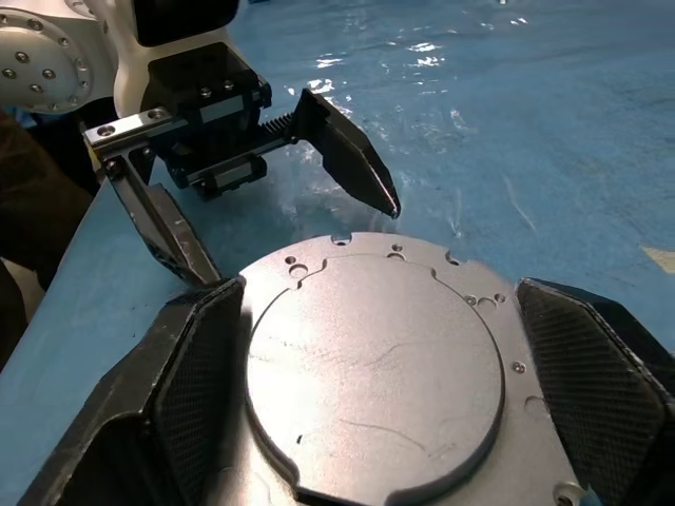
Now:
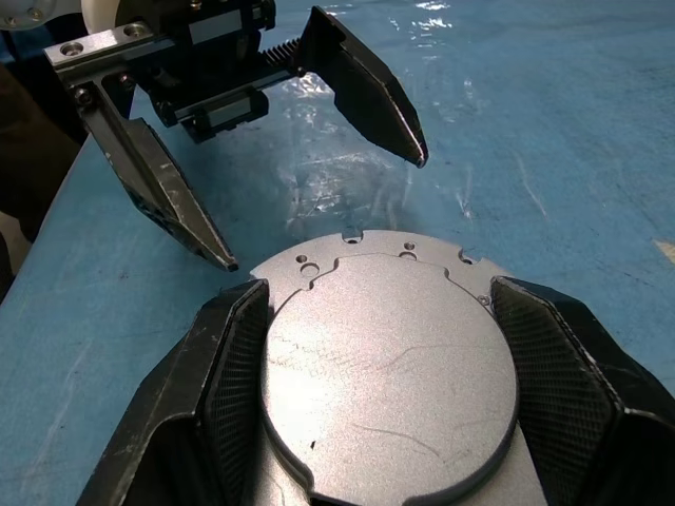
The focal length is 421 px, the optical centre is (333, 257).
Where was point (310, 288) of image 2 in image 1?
moved
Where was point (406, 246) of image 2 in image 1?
moved
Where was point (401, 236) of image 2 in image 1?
moved
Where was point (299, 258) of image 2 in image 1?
moved
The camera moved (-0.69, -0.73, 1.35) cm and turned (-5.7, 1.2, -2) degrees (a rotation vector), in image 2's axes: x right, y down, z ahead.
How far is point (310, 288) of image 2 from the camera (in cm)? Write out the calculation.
In image 1: it moved, so can't triangulate
Depth ≈ 9.7 cm
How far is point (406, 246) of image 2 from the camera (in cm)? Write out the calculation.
In image 1: it moved, so can't triangulate
Depth ≈ 11.0 cm
